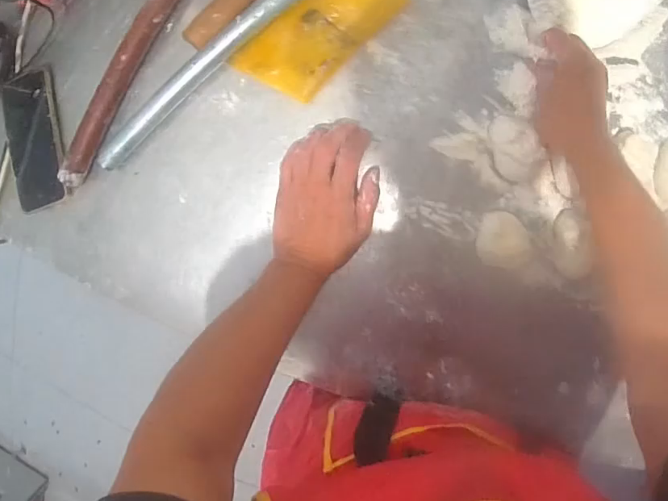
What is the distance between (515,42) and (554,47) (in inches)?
2.09

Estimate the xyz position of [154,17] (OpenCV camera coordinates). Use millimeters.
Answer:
(-189, -227, 436)

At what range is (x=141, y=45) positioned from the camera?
0.448m

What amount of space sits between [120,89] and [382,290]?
340 millimetres

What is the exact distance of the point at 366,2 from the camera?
434 mm

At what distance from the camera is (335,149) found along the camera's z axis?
0.440 meters

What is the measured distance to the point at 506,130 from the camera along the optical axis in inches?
16.78

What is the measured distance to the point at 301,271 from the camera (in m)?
0.438

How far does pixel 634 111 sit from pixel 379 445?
417 mm

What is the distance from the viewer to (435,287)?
49.1cm

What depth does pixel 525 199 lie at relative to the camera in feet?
1.543

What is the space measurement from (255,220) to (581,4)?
1.291ft

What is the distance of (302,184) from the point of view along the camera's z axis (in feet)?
1.455

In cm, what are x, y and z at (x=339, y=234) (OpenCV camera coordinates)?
(0.5, -1.4, 44.2)

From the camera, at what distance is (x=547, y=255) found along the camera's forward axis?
0.467 meters

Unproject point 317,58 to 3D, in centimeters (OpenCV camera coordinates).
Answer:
(-1.9, -18.0, 44.4)
